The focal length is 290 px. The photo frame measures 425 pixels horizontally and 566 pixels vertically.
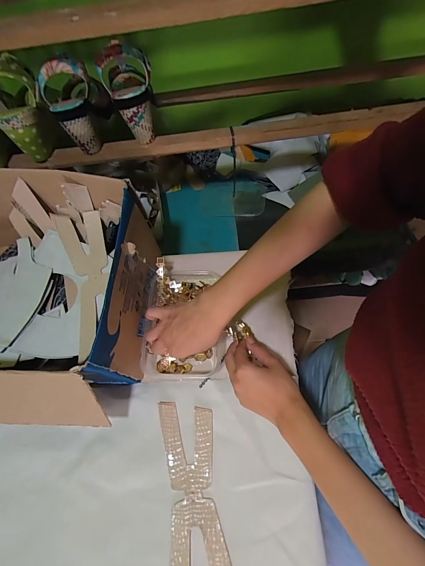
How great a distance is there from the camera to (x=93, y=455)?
412 millimetres

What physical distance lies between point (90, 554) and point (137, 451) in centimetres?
11.7

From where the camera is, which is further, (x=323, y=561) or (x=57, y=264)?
(x=57, y=264)

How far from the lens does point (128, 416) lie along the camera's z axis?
0.43 m

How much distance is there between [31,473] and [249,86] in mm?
778

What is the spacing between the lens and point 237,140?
53.8 centimetres

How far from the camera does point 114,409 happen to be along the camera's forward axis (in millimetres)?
435

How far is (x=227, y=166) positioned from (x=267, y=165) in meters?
0.11

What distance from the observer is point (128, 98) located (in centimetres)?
46.3

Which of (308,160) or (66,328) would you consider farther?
(308,160)

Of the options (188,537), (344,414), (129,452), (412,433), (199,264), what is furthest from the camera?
(199,264)

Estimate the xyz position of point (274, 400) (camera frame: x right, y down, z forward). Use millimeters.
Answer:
(75, 142, 355)

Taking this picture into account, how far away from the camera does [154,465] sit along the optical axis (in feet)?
1.32

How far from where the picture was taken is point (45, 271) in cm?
46.5

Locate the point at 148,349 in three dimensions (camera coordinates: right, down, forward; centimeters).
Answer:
(-9.7, 10.0, 44.3)

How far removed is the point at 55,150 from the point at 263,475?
0.65 meters

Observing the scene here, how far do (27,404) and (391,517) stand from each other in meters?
0.43

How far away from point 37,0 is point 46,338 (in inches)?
21.00

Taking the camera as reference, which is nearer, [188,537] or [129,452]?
[188,537]

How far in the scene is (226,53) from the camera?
0.68m

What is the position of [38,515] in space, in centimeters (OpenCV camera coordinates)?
(-22.4, 30.1, 37.9)

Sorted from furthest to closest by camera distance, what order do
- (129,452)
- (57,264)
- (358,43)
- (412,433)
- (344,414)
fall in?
(358,43)
(57,264)
(129,452)
(344,414)
(412,433)

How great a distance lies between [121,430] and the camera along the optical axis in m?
0.43
